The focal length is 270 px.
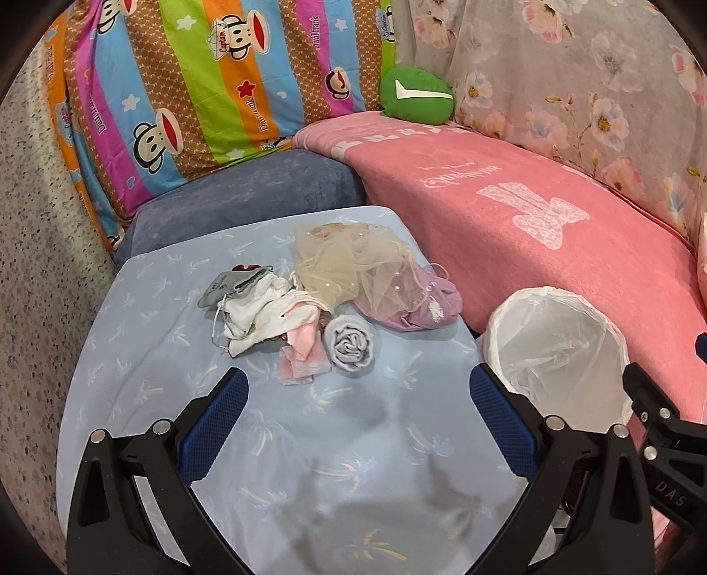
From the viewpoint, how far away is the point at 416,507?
0.186 m

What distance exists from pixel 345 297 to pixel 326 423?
15.2cm

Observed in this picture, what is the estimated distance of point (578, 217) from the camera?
455 millimetres

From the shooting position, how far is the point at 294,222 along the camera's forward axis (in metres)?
0.525

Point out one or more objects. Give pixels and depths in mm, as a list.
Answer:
- light blue table [146,336]: 329 mm
- purple cloth [446,298]: 309 mm
- grey rolled cloth [350,346]: 268 mm
- blue cushion [247,199]: 666 mm
- green pillow [417,95]: 970 mm
- striped cartoon sheet [185,88]: 559 mm

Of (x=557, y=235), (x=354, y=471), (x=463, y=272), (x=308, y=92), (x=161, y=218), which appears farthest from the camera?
(x=308, y=92)

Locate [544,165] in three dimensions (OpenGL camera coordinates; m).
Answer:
(0.615, 0.413, -0.685)

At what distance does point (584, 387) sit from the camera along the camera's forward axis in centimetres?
31.5

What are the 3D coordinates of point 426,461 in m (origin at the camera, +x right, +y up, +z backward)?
(0.064, -0.165, -0.218)

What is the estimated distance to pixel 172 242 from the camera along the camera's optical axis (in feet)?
1.820

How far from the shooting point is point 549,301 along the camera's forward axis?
0.341 metres

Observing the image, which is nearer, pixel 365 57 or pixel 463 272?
pixel 463 272

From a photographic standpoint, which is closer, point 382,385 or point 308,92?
point 382,385

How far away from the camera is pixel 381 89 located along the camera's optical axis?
3.315 ft

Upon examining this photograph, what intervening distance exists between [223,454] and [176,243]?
49.5 cm

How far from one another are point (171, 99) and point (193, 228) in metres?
0.502

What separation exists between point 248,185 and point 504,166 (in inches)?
29.96

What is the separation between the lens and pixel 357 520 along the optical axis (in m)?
0.179
